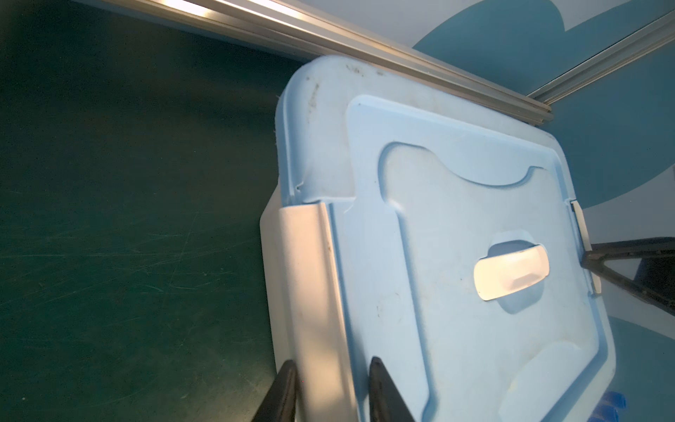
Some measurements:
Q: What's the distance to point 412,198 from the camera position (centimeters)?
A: 12.9cm
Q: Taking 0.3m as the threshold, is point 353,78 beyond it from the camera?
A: Nope
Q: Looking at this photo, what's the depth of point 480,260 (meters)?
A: 0.149m
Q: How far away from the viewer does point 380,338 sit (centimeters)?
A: 10.0cm
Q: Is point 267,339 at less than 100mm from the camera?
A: Nope
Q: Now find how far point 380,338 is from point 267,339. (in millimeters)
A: 182mm
